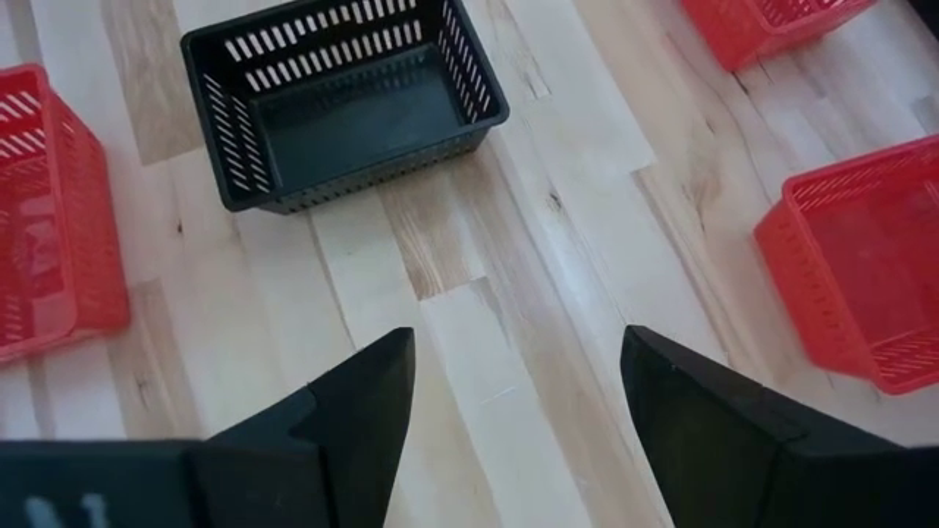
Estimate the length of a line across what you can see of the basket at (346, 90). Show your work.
True size ≈ 15.6 cm
Opposite edges: (204, 133), (482, 51)
Size in pixels = √((482 - 204)² + (133 - 51)²) = 290 px
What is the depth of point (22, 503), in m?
0.036
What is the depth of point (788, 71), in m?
0.326
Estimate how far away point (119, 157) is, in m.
0.304
